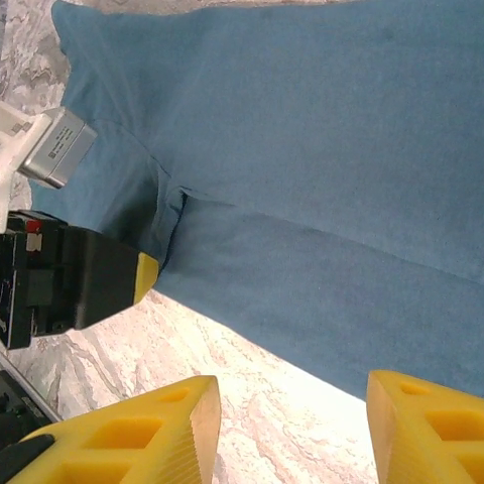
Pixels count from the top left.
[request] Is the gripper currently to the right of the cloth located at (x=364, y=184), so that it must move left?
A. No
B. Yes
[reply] A.
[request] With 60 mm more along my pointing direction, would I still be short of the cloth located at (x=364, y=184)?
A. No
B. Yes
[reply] B.
